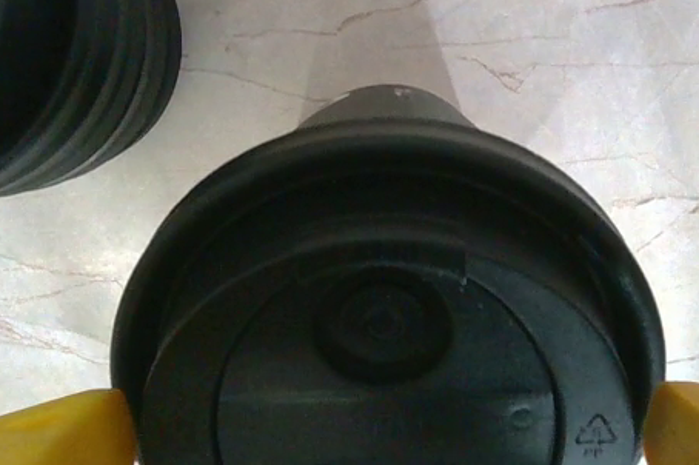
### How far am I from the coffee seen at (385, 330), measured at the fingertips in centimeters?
2.0

